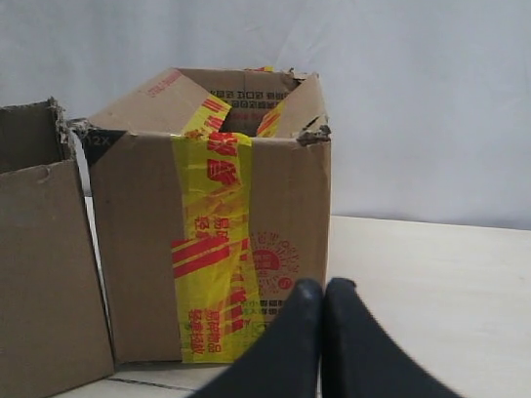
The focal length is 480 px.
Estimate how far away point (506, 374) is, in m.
0.384
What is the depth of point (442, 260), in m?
0.558
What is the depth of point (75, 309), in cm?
35.3
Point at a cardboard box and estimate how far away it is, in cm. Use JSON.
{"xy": [38, 280], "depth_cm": 33.1}
